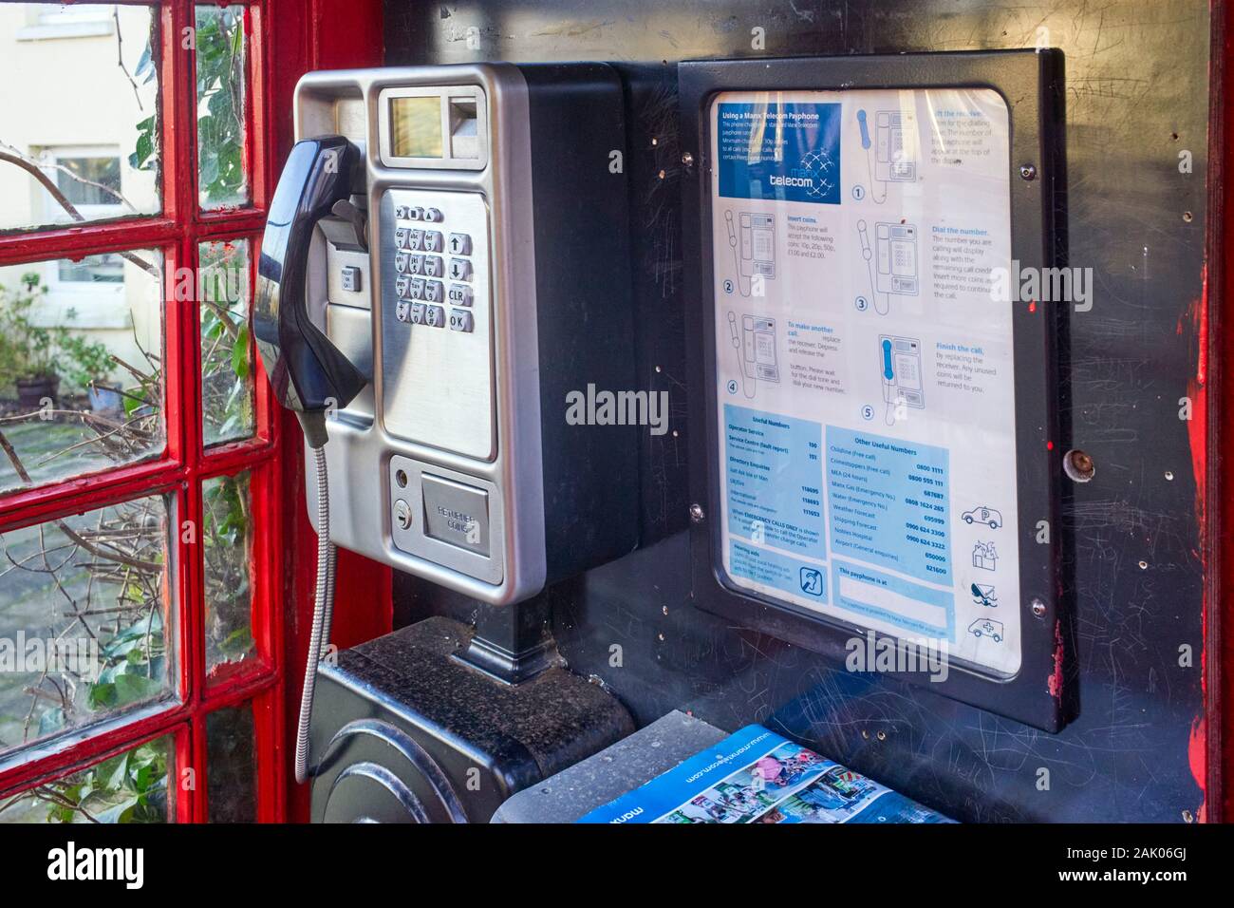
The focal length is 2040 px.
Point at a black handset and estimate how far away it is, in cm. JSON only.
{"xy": [285, 284], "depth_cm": 155.8}
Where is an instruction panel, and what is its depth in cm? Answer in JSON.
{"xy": [868, 361], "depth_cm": 140.5}
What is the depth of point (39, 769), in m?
1.603
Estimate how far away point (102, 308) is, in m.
1.597
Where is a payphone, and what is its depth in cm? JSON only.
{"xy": [457, 330], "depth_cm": 151.3}
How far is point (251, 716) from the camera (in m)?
1.775
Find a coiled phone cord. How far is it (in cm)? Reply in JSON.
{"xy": [319, 614], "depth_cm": 167.1}
